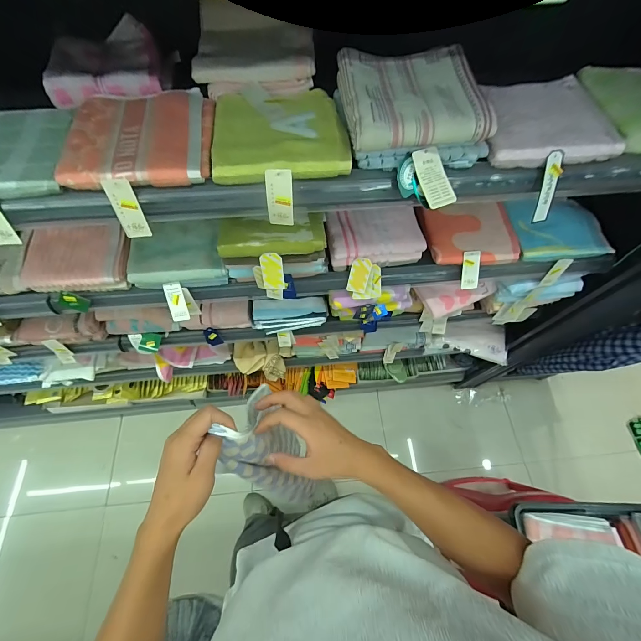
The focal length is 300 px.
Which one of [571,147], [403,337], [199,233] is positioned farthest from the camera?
[403,337]

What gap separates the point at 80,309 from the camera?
24.60 inches

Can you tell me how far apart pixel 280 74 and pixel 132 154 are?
9.89 inches

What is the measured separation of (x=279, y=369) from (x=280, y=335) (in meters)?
0.293

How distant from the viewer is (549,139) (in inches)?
16.43

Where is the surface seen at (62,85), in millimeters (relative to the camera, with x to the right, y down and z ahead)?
(-371, -338, 438)

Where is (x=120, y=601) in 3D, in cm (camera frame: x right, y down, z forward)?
(-18.5, 26.1, 28.2)

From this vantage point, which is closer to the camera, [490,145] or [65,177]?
[65,177]

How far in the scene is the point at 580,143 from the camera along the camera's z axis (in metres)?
0.409

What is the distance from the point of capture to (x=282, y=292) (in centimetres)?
63.4

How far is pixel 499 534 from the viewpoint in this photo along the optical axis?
0.339m

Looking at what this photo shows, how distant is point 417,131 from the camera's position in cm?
39.0

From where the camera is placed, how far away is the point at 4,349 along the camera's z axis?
0.794 metres

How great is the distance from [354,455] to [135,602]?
249 millimetres

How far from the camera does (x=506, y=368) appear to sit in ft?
4.023

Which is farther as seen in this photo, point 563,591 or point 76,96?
point 76,96

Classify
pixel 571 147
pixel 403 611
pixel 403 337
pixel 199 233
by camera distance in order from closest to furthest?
pixel 403 611 → pixel 571 147 → pixel 199 233 → pixel 403 337

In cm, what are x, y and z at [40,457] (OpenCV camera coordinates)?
(-135.9, 66.8, 147.9)

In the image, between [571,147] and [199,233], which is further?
[199,233]

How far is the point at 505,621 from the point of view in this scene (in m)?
0.235

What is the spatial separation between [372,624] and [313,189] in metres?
0.476

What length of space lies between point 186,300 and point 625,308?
1052mm

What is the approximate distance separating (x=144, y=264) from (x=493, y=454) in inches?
69.00
